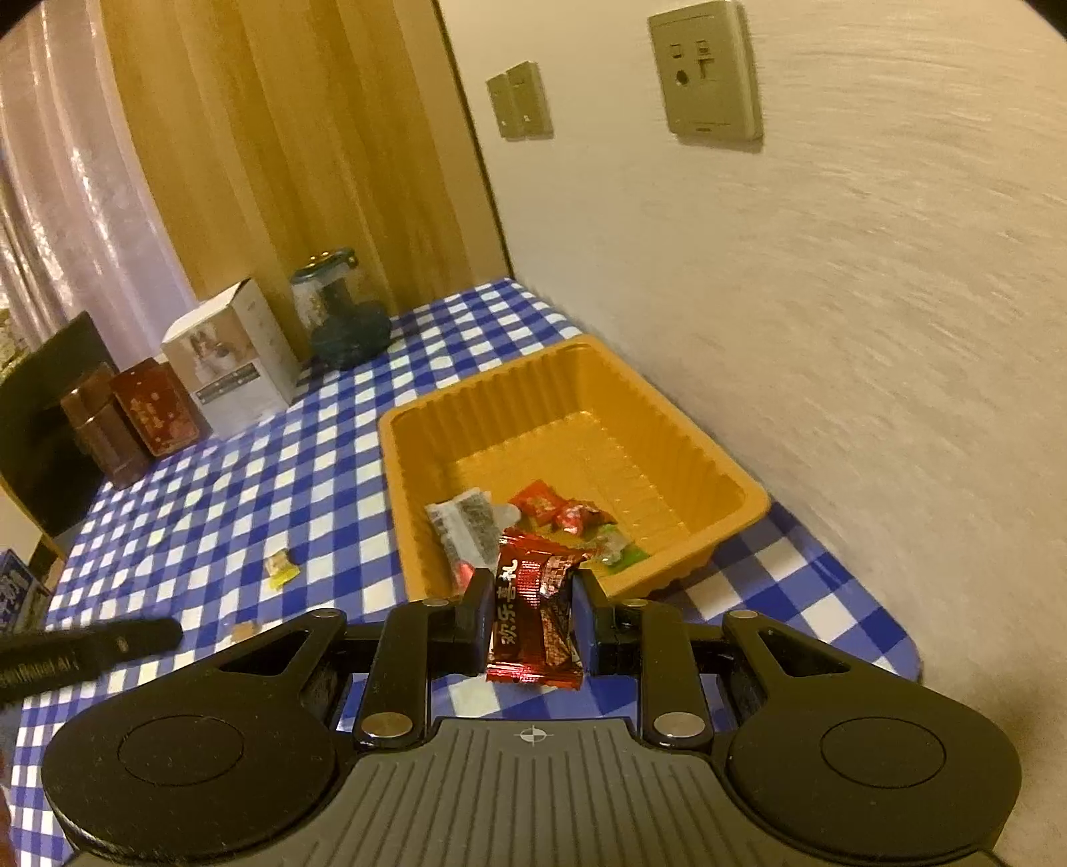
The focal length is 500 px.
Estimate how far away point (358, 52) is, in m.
0.518
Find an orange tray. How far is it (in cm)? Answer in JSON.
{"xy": [568, 417], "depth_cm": 47.9}
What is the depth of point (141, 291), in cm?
120.1
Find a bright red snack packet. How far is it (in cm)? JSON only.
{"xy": [531, 648], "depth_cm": 13.7}
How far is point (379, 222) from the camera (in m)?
0.695
